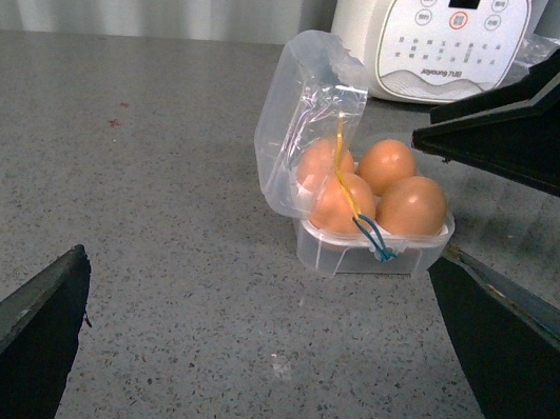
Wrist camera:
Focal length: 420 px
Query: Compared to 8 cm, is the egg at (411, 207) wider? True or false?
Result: false
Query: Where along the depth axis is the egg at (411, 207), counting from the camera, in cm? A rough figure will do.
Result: Somewhere near 25 cm.
